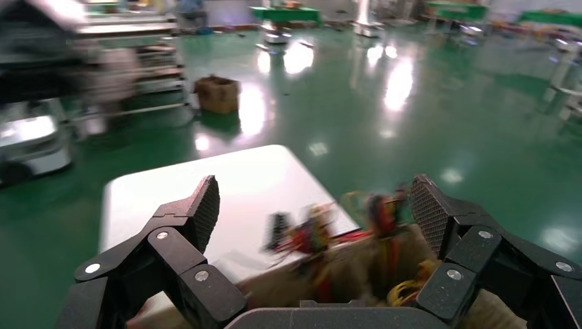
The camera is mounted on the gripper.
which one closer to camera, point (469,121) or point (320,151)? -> point (320,151)
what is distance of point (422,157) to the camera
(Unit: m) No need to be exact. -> 2.3 m
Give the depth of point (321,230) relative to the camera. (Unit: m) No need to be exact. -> 0.3 m
